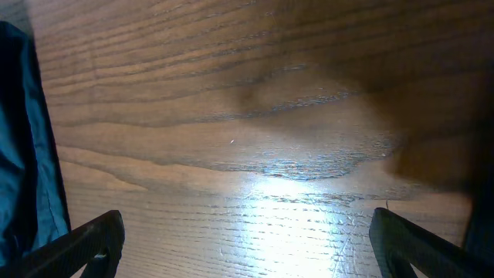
end effector tip to the navy cloth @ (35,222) distance ... 0.27 m
